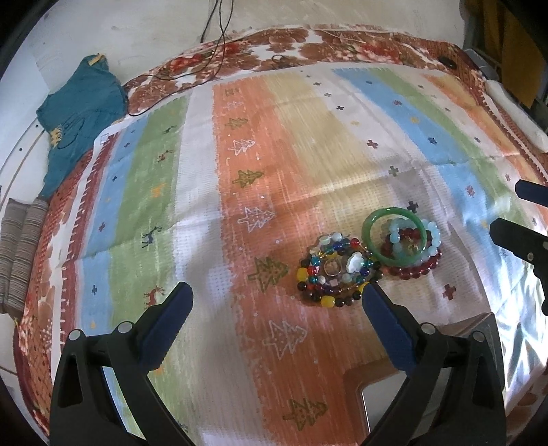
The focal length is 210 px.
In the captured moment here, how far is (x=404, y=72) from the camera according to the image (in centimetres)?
43.7

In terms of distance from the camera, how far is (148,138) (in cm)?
36.7

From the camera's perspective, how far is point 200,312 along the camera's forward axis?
19.5 cm

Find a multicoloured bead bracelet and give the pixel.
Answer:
[337, 274]

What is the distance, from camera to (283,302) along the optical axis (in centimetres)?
19.5

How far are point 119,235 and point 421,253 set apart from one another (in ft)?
1.31

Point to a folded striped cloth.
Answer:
[20,247]

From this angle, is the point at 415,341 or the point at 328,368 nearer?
the point at 415,341

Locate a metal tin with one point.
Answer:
(383, 400)

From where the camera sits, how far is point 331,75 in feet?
1.36

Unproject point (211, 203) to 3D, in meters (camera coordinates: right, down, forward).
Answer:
(-0.085, -0.029, 0.260)

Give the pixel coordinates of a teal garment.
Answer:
(78, 113)

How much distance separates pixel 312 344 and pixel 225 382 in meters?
0.09

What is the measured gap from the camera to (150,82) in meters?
0.51

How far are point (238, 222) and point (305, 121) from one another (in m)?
0.21

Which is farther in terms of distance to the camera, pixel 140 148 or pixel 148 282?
pixel 140 148

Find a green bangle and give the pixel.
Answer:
[393, 236]

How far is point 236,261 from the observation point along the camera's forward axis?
220mm

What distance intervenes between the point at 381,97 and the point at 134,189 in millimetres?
517

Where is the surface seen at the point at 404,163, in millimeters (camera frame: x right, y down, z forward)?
(184, -91, 256)

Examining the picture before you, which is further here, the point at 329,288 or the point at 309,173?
the point at 309,173

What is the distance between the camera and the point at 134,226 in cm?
25.7
